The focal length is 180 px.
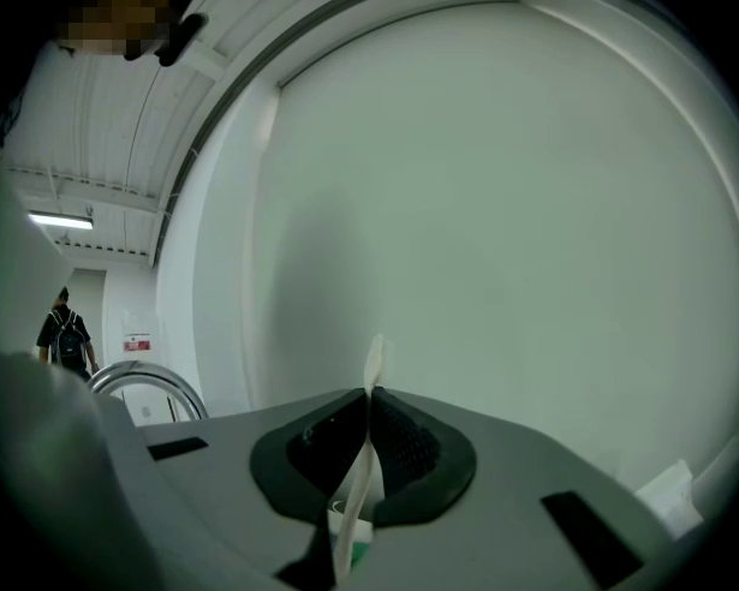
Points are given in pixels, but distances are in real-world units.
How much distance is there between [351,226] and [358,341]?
0.21m

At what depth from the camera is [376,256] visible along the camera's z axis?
0.29 meters

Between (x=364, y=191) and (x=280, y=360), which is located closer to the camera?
(x=364, y=191)

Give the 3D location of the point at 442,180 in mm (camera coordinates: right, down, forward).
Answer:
(118, -185, 253)

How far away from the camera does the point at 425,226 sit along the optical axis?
260 mm

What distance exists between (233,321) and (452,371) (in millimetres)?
498

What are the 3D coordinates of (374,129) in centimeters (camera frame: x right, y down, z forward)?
(1.1, -37.4, 32.5)

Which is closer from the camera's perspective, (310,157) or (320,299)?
(320,299)

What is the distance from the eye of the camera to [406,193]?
27.8 centimetres

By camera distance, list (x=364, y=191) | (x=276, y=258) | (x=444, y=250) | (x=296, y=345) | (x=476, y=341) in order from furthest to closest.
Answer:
(x=276, y=258) → (x=296, y=345) → (x=364, y=191) → (x=444, y=250) → (x=476, y=341)

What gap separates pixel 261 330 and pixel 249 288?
0.424ft

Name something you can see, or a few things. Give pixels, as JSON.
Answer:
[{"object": "thin white stick", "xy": [373, 362]}]

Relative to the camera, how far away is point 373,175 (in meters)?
0.31

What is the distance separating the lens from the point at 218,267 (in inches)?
15.38

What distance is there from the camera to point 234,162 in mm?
454

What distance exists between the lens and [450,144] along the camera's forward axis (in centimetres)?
25.1

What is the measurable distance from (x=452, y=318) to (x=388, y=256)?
0.14 meters

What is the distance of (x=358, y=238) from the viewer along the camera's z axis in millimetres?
311
